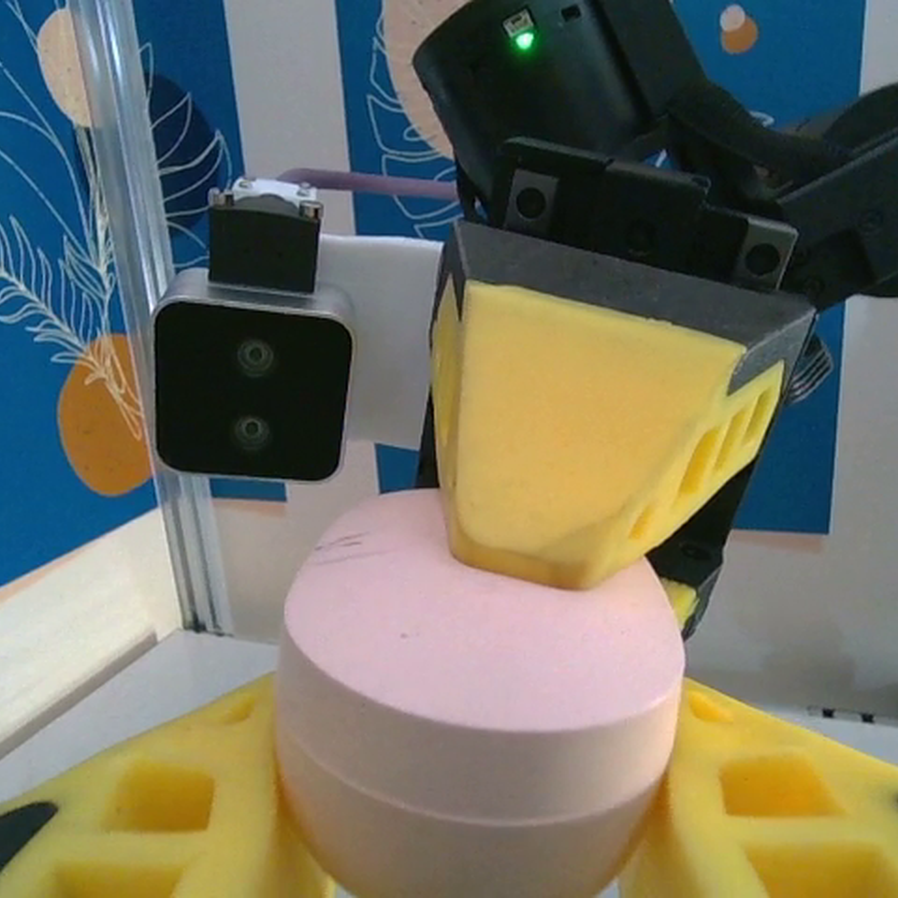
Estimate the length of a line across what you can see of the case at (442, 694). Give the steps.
Actual span ≈ 3.6 cm
Opposite edges: (275, 694), (680, 694)
Span in pixels = 680 - 275 = 405 px
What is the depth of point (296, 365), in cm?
15.8
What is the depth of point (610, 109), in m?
0.20
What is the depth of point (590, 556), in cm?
7.5
